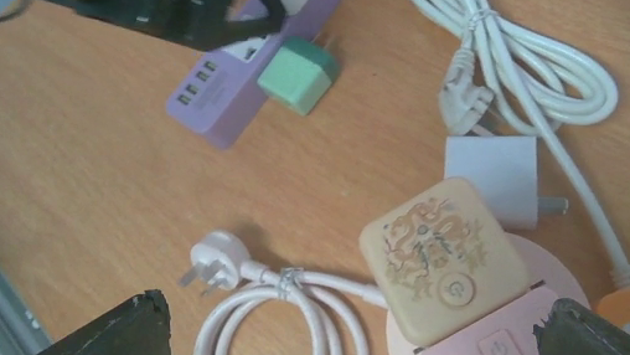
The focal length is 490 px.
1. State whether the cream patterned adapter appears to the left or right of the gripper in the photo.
Right
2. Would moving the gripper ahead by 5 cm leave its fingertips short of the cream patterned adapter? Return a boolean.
True
